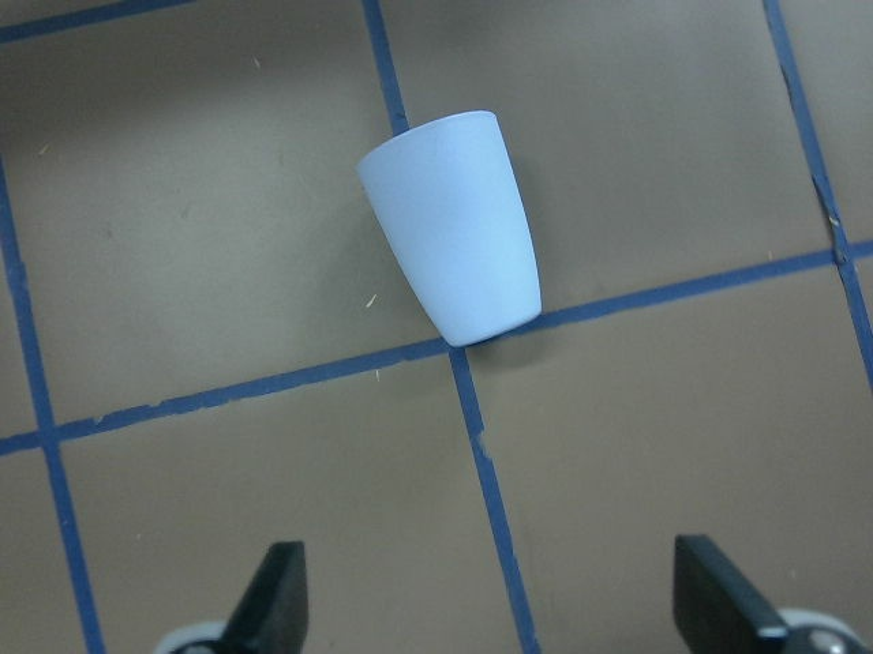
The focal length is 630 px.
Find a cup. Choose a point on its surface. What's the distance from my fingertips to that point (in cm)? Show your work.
Where the fingertips would meet: pixel (486, 556), depth ≈ 16.0 cm
Cup: pixel (441, 187), depth ≈ 30.1 cm
Forward = object depth - fingertip depth = 30.1 - 16.0 = 14.1 cm
Right of the fingertips ≈ -1.1 cm
Down from the fingertips ≈ -12.5 cm
Distance = √(forward² + right² + down²) = √(14.1² + (-1.1)² + (-12.5)²) = 18.9 cm
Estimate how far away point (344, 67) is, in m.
0.376
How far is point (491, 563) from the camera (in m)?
0.359
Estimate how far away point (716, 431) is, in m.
0.367
